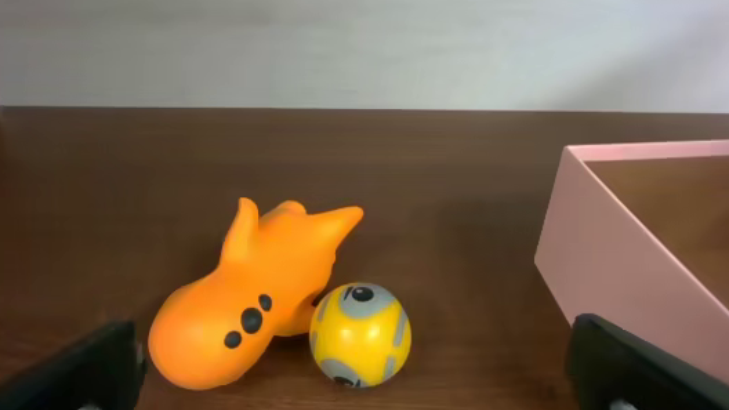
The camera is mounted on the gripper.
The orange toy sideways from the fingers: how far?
left by 6.3 cm
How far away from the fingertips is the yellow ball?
14.6 cm
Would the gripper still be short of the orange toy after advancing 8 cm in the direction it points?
yes
